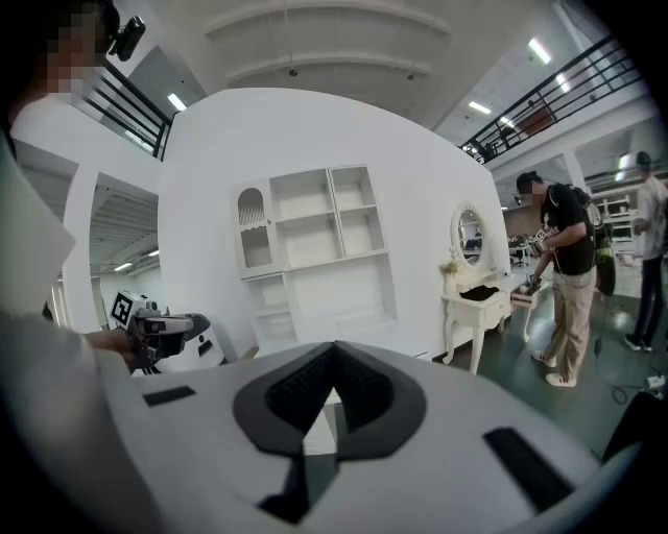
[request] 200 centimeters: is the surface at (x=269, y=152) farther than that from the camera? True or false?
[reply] false
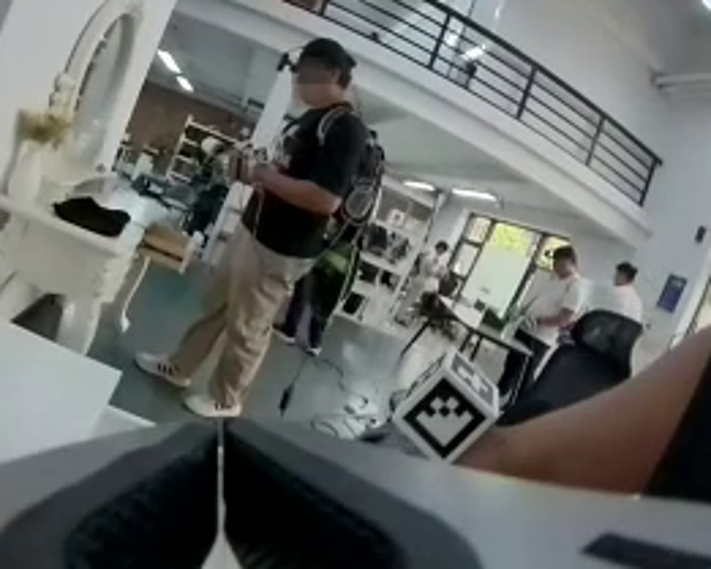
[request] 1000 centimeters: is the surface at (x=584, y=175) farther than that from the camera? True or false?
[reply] false
